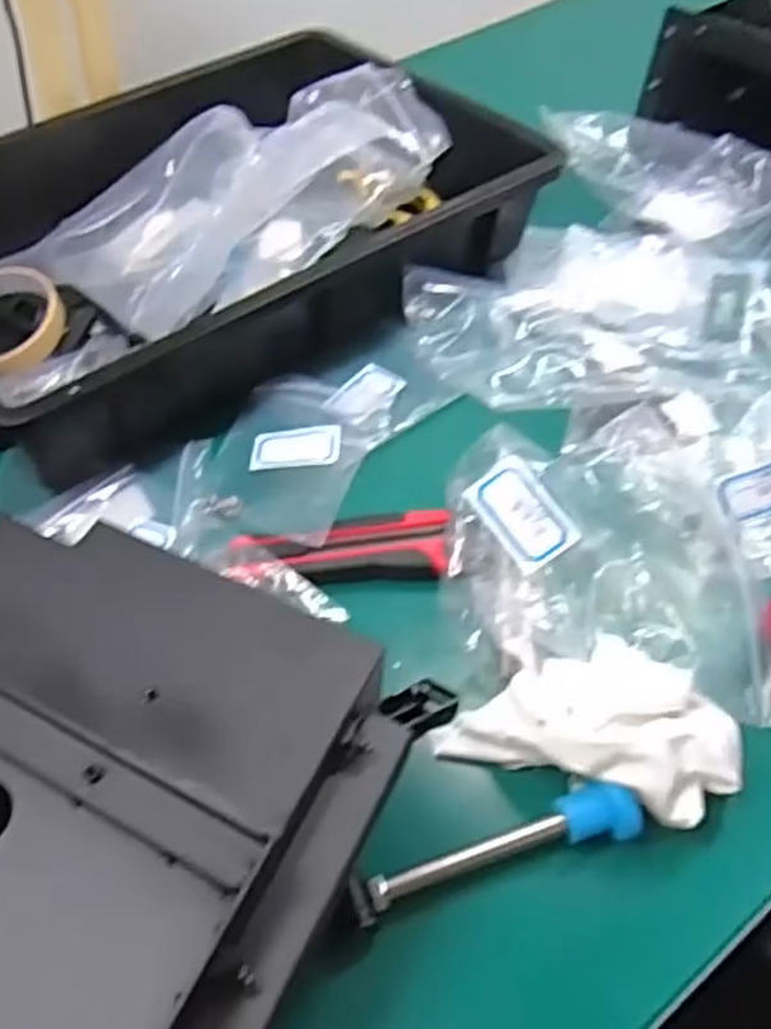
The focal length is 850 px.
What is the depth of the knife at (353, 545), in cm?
47.0
